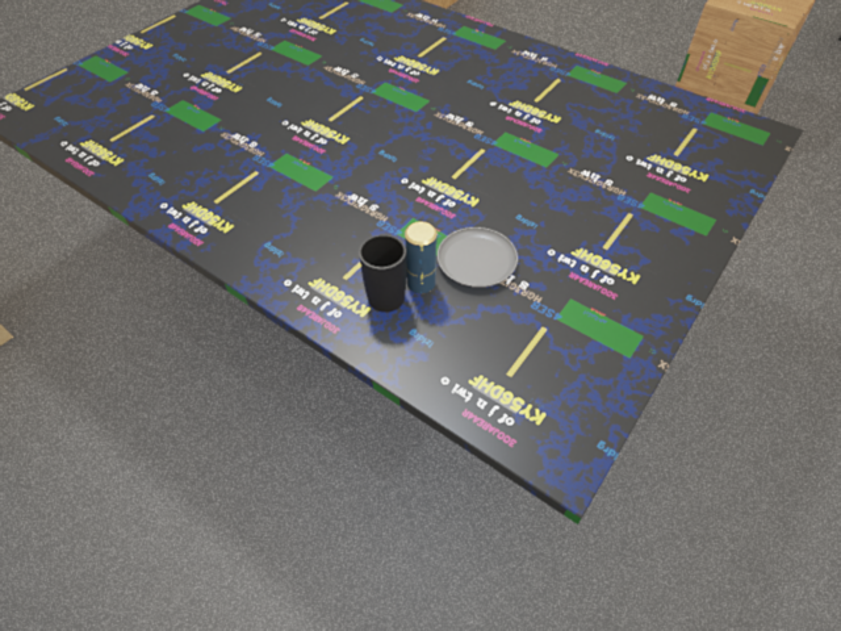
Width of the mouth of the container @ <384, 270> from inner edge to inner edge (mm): 71 mm
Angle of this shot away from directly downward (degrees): 37°
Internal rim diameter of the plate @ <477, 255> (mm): 145 mm
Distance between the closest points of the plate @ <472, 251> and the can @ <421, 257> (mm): 17 mm
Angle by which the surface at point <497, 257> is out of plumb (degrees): 90°
